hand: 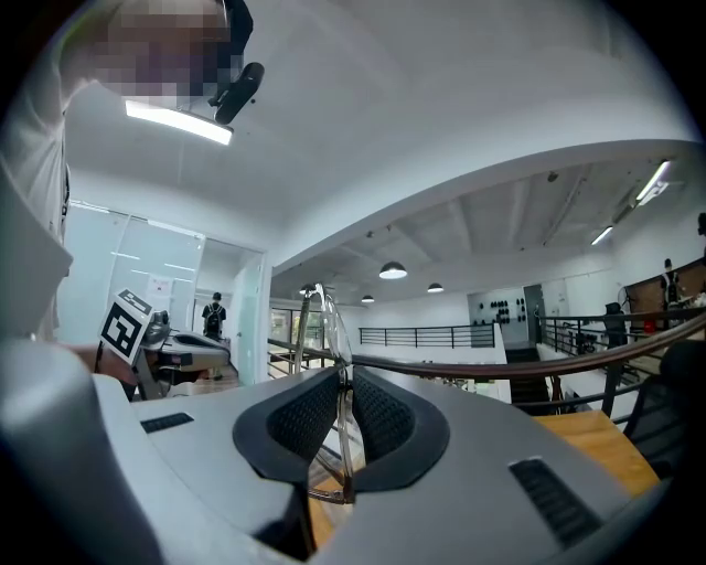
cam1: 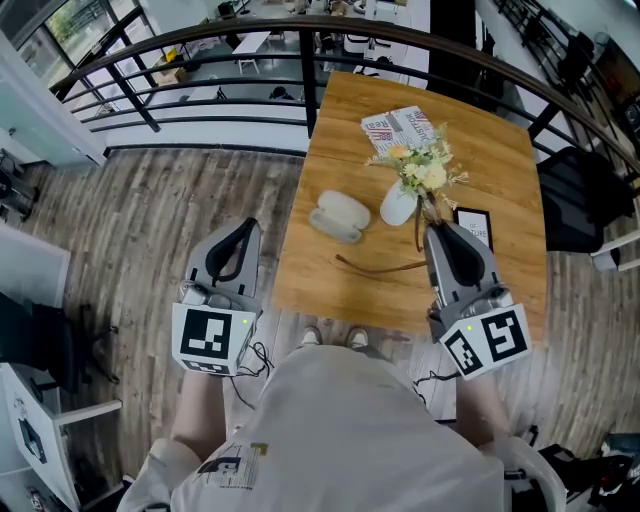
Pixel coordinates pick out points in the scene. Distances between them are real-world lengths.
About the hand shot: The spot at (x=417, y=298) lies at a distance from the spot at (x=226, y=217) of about 7.05 m.
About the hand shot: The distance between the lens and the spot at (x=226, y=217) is 2.15 m.
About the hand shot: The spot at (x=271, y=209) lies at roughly 2.74 m from the camera.
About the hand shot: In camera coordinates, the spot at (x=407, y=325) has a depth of 7.08 m.
